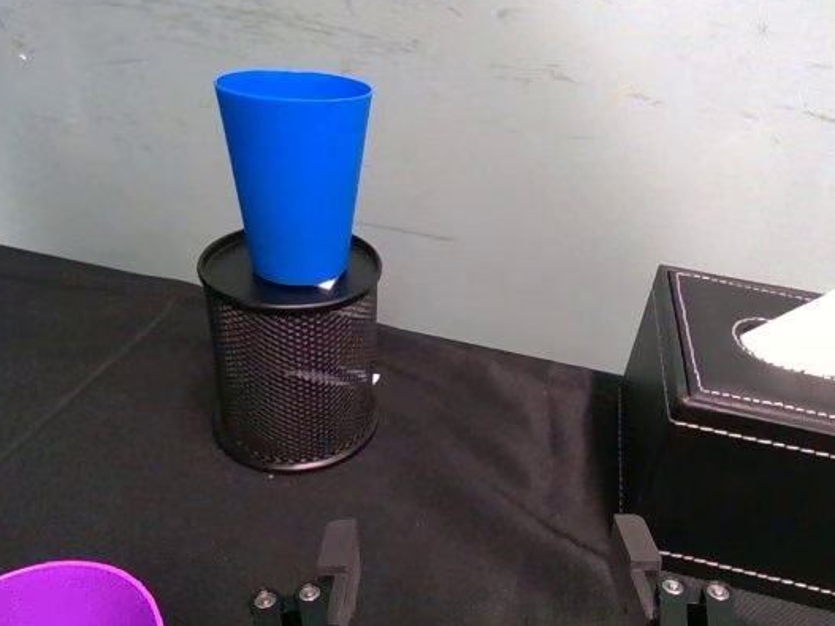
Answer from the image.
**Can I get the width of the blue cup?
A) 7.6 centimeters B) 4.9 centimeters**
B

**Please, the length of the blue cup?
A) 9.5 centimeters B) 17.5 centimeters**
A

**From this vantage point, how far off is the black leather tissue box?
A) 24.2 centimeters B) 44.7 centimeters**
A

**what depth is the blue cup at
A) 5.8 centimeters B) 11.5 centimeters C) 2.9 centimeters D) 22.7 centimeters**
D

